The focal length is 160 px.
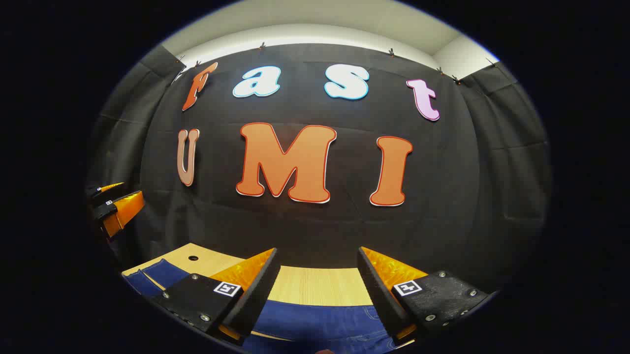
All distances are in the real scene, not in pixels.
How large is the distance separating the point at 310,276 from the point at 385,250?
370 mm

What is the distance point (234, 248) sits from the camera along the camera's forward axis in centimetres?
59.3

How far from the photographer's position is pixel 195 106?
52.5cm

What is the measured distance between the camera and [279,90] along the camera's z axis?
0.55 metres

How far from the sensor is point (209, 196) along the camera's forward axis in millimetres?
562

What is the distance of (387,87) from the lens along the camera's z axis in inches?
22.00

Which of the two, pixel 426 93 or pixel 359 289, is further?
pixel 426 93

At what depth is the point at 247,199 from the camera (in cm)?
56.6

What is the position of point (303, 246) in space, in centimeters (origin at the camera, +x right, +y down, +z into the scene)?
(-5.0, 30.3, 60.2)

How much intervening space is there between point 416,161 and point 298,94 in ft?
1.95

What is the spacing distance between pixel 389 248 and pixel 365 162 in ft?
1.54

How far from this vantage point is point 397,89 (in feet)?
1.84

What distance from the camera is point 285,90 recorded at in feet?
1.82

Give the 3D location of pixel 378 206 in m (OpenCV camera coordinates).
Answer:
(0.249, 0.113, 0.586)

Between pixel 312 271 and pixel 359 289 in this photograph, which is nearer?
pixel 359 289

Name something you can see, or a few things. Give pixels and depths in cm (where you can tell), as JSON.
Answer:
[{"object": "black cloth wall", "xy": [315, 221], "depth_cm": 58.4}, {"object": "jeans", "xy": [315, 319]}]

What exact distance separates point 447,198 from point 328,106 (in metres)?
0.77
